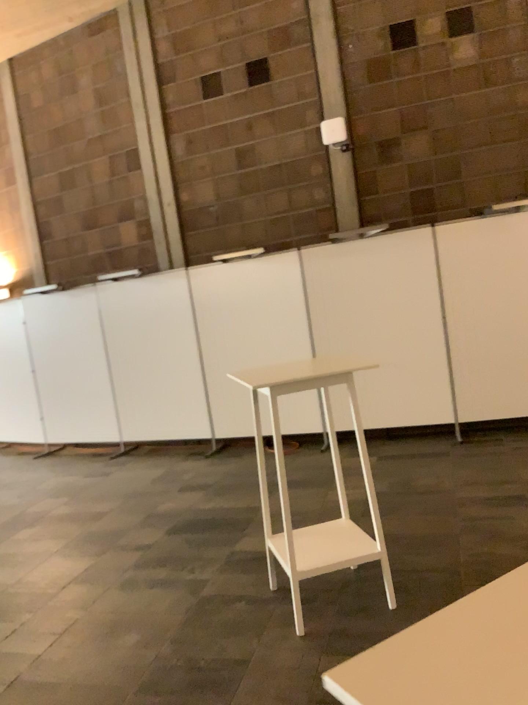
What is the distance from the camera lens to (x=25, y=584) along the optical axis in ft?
11.8

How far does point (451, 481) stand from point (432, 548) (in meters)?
1.04

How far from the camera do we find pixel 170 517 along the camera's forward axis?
4.34 meters

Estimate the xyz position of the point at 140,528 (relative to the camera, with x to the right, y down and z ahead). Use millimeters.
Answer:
(-872, 1307, 4207)

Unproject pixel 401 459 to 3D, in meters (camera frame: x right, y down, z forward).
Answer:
(1.13, 0.94, 4.82)

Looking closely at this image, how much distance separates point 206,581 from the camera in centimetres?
330

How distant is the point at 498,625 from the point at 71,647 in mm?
2776

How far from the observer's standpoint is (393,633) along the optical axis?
2559 millimetres

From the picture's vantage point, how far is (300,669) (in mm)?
2439

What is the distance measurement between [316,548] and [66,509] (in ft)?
8.96

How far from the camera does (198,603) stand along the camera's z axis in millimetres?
3072

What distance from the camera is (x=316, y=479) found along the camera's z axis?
4.57 meters

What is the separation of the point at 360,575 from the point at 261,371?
122cm

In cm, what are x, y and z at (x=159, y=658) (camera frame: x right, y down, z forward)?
(-46, 140, 265)

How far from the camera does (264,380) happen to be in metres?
2.91

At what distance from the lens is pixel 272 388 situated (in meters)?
2.86
